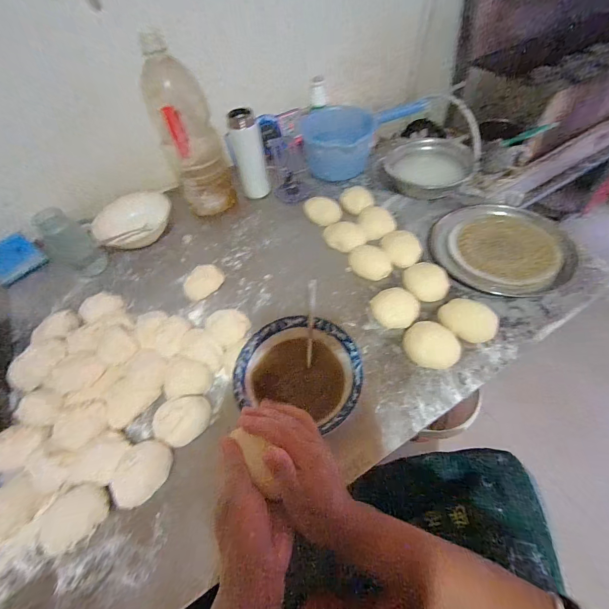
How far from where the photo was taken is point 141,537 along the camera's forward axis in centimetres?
36.0

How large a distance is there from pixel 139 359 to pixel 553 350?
8.184 feet

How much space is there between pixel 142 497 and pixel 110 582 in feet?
0.268

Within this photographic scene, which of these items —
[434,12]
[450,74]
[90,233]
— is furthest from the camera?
[450,74]

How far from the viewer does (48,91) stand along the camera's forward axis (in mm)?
538

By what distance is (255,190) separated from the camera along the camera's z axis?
2.300ft

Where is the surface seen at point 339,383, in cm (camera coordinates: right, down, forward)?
(4.9, 11.1, 42.2)

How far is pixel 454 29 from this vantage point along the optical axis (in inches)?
35.91

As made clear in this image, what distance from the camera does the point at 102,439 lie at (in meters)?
0.414

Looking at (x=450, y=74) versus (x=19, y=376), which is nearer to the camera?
(x=19, y=376)

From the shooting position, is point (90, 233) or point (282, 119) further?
point (282, 119)

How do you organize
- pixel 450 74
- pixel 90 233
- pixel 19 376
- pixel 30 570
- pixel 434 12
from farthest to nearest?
pixel 450 74
pixel 434 12
pixel 90 233
pixel 19 376
pixel 30 570

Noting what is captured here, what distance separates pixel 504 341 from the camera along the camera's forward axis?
1.513ft

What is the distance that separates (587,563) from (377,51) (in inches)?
69.70

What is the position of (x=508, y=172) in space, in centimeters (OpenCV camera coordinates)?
(59.9, -38.9, 88.2)

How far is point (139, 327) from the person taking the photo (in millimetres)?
503

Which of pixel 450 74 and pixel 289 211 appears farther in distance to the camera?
pixel 450 74

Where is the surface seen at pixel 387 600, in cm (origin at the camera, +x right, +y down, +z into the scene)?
(7.2, 25.7, 26.2)

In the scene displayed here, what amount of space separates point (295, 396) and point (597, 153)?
1451mm

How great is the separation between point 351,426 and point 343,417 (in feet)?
0.177

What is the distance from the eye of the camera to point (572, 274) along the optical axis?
497 mm

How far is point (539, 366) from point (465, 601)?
7.546ft

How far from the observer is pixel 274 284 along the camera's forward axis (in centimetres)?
56.5
